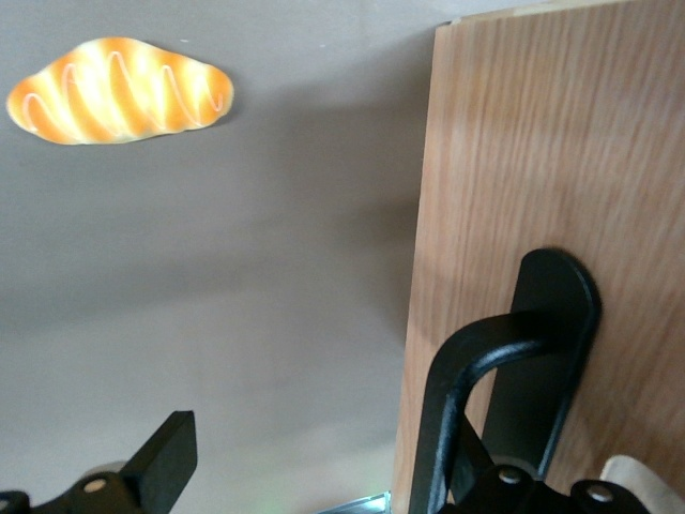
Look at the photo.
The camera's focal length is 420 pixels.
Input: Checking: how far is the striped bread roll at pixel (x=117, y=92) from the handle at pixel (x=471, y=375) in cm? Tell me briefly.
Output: 26.3 cm
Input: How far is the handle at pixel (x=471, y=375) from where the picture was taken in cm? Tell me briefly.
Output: Roughly 12.5 cm.
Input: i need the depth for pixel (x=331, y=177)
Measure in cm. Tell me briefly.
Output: The camera is 35.2 cm from pixel (x=331, y=177).
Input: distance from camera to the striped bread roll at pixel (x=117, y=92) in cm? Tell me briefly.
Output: 25.6 cm.
